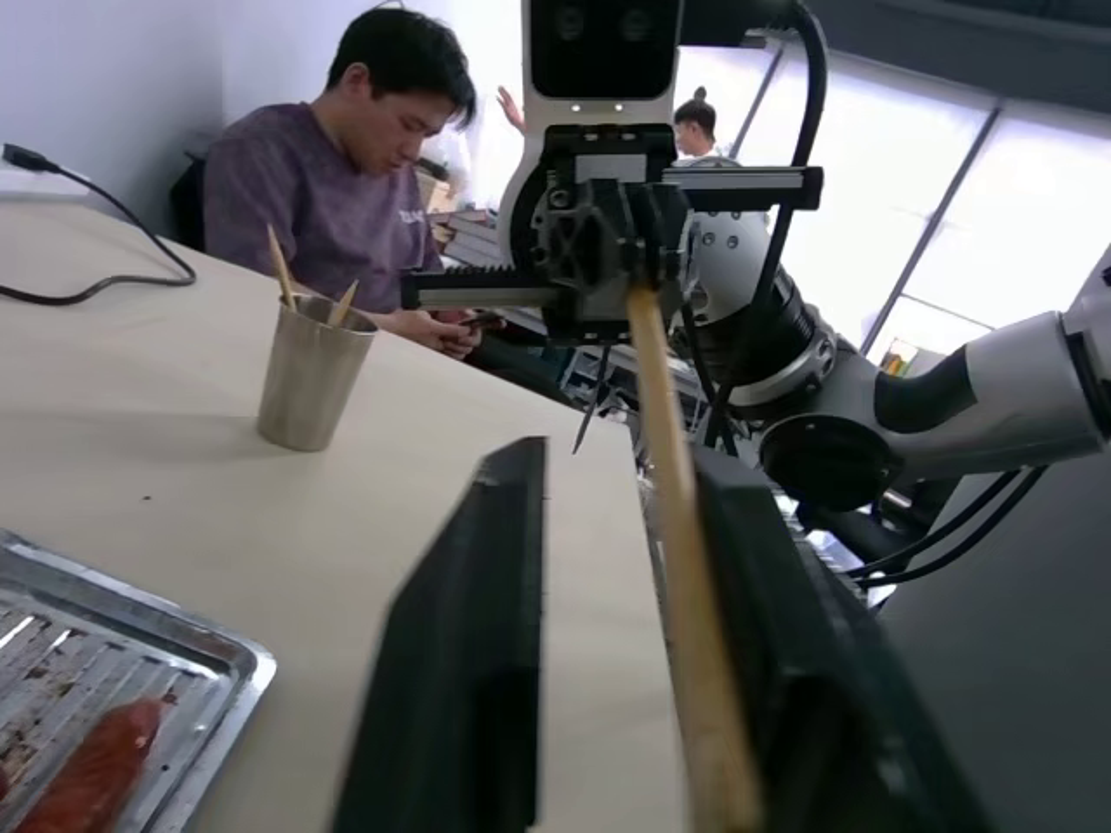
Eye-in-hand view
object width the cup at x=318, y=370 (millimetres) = 51
